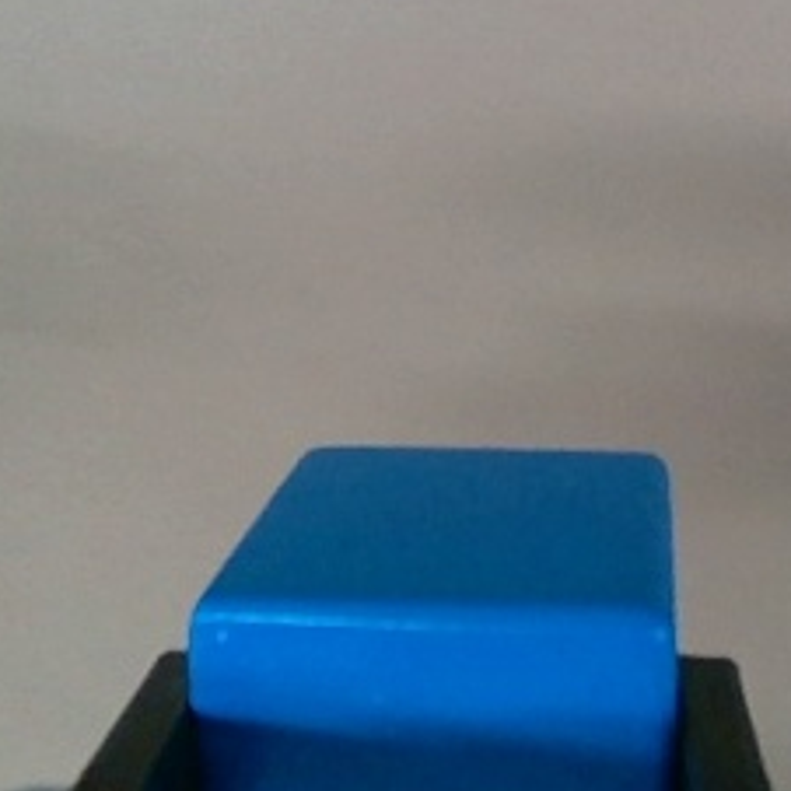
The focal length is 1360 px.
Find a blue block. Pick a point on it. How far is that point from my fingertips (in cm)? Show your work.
Where the fingertips would meet: pixel (455, 733), depth ~ 16.4 cm
Blue block: pixel (432, 656), depth ~ 13.2 cm
Forward = object depth - fingertip depth = 13.2 - 16.4 = -3.2 cm
Right of the fingertips ~ 0.0 cm
Down from the fingertips ~ -1.9 cm
Distance = sqrt(forward**2 + right**2 + down**2) = sqrt((-3.2)**2 + 0.0**2 + (-1.9)**2) = 3.7 cm
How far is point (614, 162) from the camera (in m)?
0.435
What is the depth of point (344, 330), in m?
0.449
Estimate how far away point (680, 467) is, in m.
0.461
